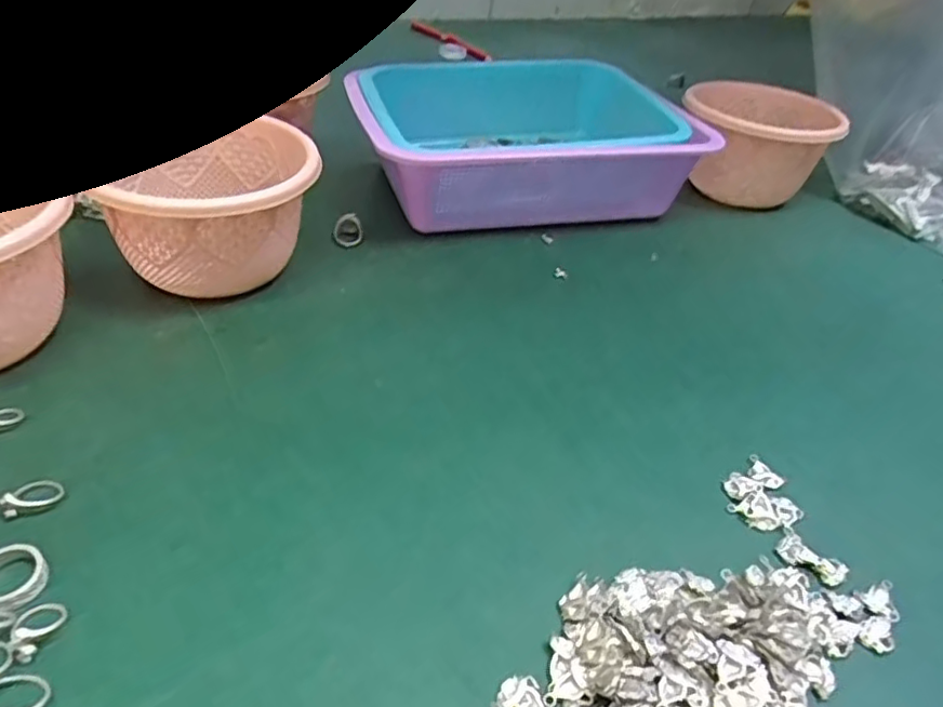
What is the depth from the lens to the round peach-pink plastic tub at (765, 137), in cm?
63.9
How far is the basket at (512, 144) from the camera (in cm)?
59.5
